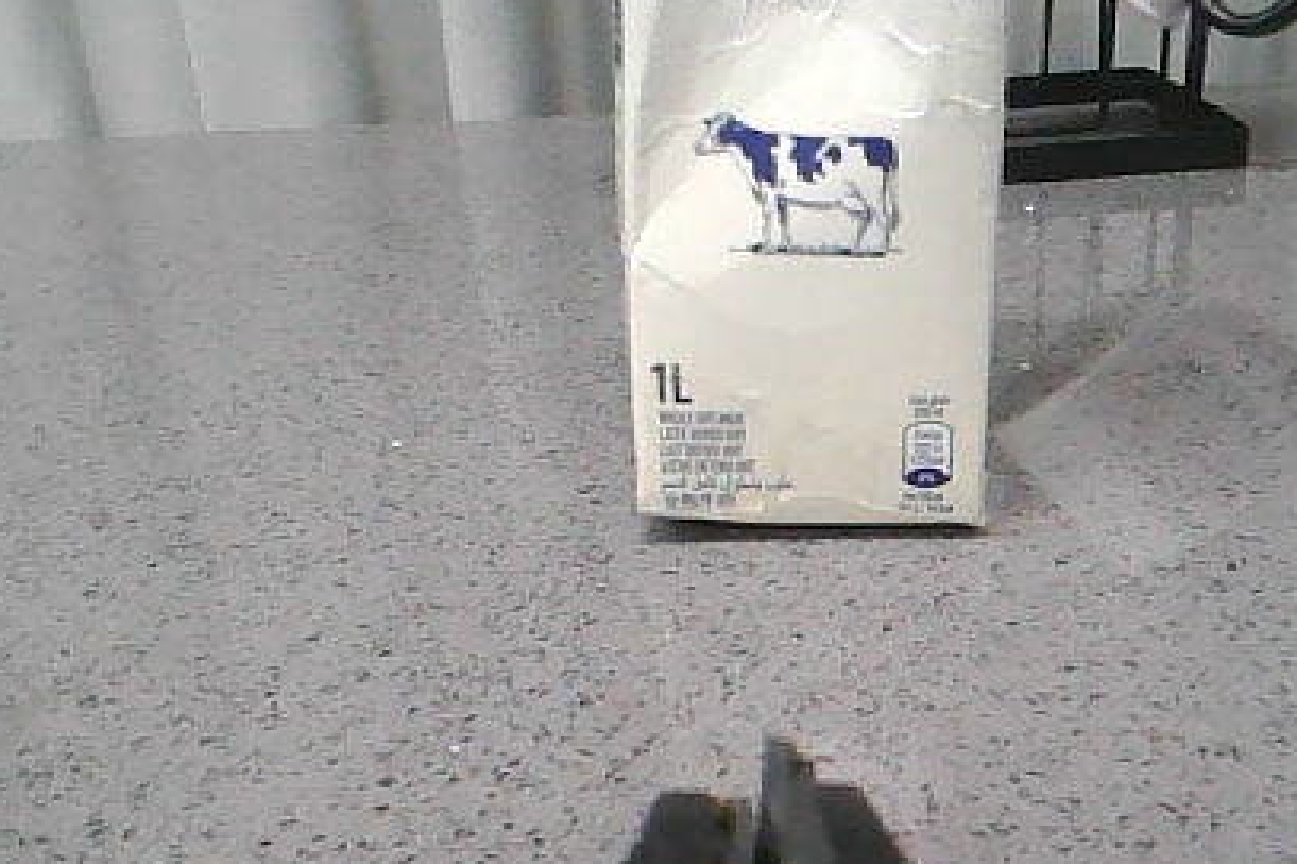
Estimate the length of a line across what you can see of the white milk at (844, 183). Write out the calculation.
Physical span ≈ 7.4 cm
Edges: (619, 183), (1002, 183)
Span in pixels = 1002 − 619 = 383 px
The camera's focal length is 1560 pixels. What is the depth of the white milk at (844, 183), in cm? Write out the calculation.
Distance from the camera = focal length × physical span ÷ span in pixels = 1560 × 7.4 ÷ 383 = 30.1 cm
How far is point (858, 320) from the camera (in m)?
0.310
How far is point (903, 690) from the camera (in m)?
0.280
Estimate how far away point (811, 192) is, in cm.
29.9
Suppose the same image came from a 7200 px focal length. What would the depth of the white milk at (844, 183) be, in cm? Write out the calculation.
Distance from the camera = focal length × physical span ÷ span in pixels = 7200 × 7.4 ÷ 383 = 139.1 cm
